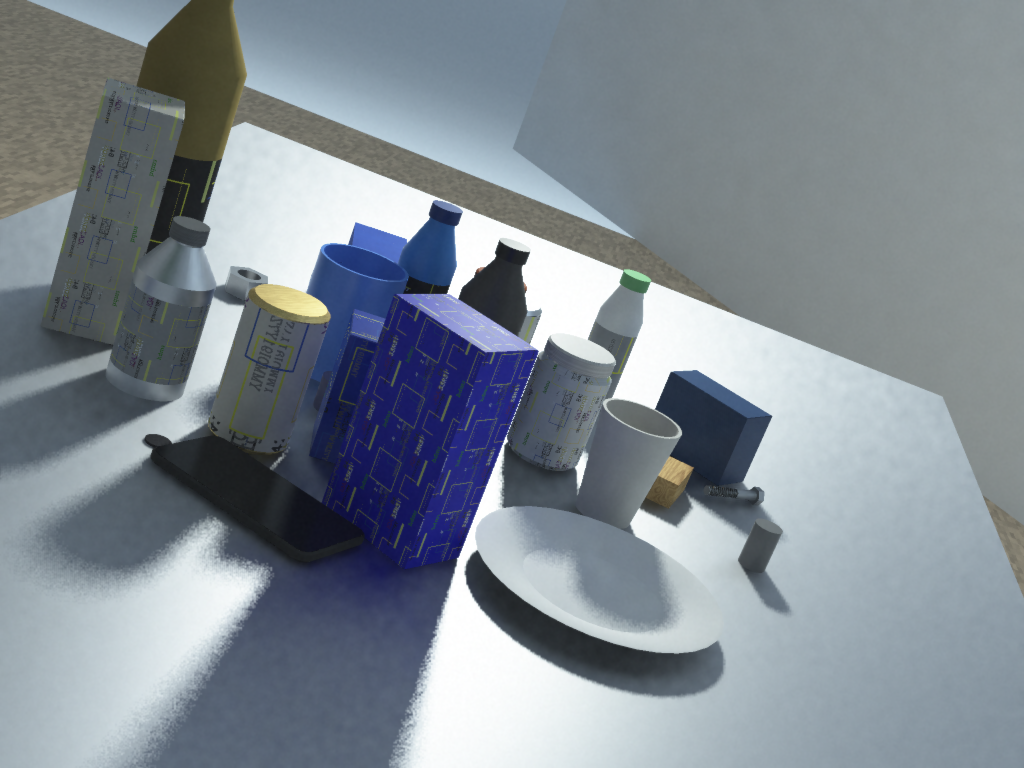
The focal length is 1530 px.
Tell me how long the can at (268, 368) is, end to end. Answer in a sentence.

The true length of the can at (268, 368), not its pixel size, is 0.13 meters.

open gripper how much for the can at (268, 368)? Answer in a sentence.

The width across the can at (268, 368) works out to 0.07 meters.

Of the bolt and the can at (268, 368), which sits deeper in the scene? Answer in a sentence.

Of the bolt and the can at (268, 368), the one farther from the camera is the bolt.

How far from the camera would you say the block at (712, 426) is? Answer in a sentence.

The photo places the block at (712, 426) at a depth of 1.50 meters.

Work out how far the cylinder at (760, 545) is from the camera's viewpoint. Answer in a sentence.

From the lens, the cylinder at (760, 545) is about 1.33 meters away.

